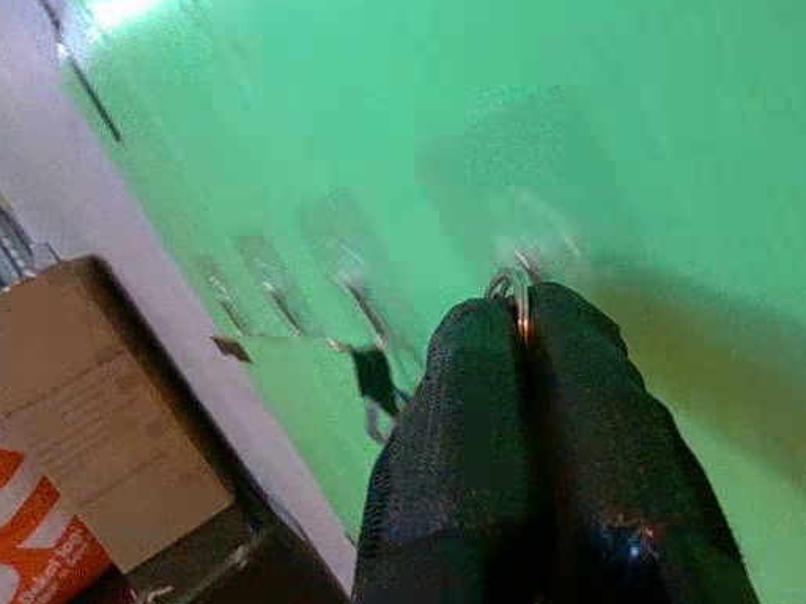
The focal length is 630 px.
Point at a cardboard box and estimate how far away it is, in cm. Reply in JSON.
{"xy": [84, 430], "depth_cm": 74.8}
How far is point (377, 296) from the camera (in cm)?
19.8
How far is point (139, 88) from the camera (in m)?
0.280
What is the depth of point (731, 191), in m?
0.086
